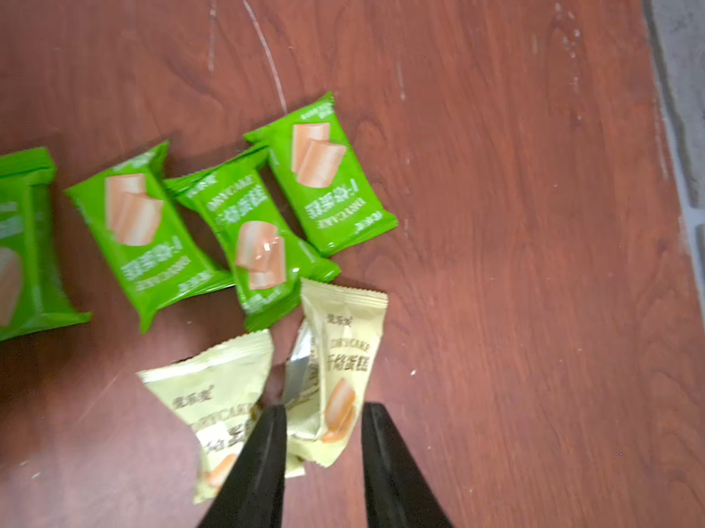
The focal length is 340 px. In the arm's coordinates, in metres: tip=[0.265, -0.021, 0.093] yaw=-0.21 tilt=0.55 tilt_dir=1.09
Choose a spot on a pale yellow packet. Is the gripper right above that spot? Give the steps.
Pale yellow packet: pixel (344, 312)
Going straight down, the gripper lands at: (307, 353)
Error right in the picture ~ 0.016 m
Error up in the picture ~ 0.022 m
Picture right, in the arm's axes = (cos(yaw), sin(yaw)) = (cos(-0.21), sin(-0.21)) = (0.978, -0.208)
Picture up, in the arm's axes = (-sin(yaw), cos(yaw)) = (0.208, 0.978)
Move = error right * picture right + error up * picture up = 0.016 * (0.978, -0.208) + 0.022 * (0.208, 0.978) = (0.020, 0.018) m
New position = tip + move = (0.265, -0.021) + (0.020, 0.018) = (0.285, -0.003) m
Distance to move = sqrt(0.020**2 + 0.018**2) = 0.027 m
Lined up (within 0.02 m)? 0.027 >= 0.02, so no
